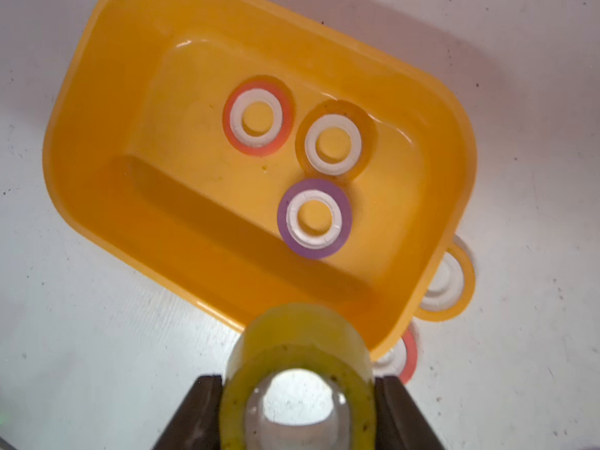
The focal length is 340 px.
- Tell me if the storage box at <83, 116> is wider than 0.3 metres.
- No.
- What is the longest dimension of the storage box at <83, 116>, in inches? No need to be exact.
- About 12 inches.
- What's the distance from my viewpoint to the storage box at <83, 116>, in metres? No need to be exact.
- About 0.26 metres.
